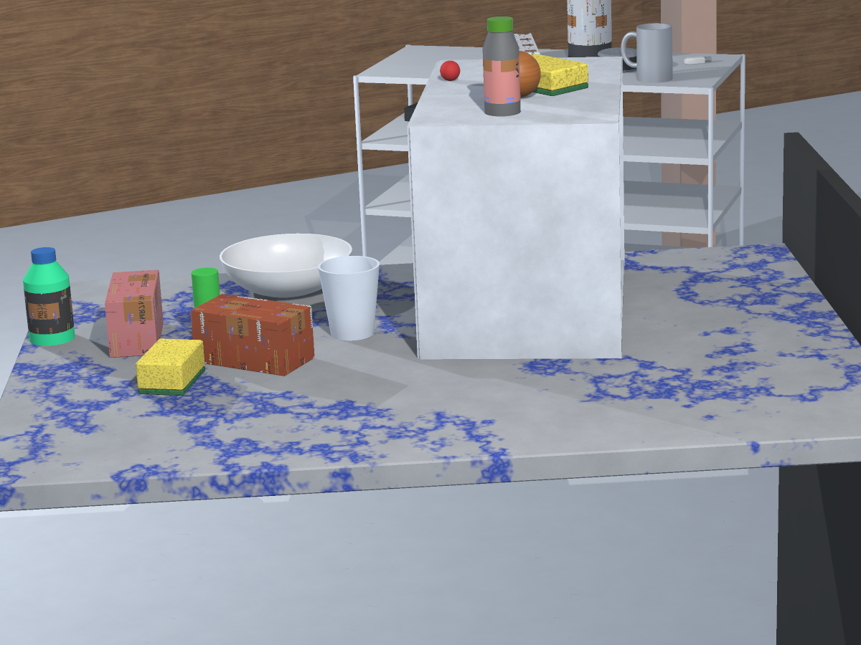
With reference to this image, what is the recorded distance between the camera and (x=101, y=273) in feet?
17.48

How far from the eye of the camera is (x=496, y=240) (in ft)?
7.95

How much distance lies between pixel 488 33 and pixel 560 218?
0.23 metres

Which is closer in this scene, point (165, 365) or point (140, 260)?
point (165, 365)

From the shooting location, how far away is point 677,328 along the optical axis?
2.55 metres

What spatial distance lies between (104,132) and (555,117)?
3.60 m

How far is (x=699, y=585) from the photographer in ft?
11.47

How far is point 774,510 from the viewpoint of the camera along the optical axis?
3.77 m

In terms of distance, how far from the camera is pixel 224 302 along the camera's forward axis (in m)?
2.50

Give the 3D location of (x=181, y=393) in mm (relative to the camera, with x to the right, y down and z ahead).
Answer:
(-287, 82, 2395)

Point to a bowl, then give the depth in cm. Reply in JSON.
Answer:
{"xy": [281, 258], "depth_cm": 282.4}

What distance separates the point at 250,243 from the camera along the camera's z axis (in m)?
2.81

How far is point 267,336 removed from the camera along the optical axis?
2438mm

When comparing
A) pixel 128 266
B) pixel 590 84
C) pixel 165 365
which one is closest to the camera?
pixel 165 365

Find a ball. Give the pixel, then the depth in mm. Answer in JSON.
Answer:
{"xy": [450, 70], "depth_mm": 2602}

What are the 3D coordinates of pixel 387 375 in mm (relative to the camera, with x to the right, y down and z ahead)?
(-50, 62, 2434)

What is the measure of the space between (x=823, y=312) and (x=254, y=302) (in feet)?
2.32

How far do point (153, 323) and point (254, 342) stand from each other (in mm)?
149

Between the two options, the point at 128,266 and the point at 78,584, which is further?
the point at 128,266
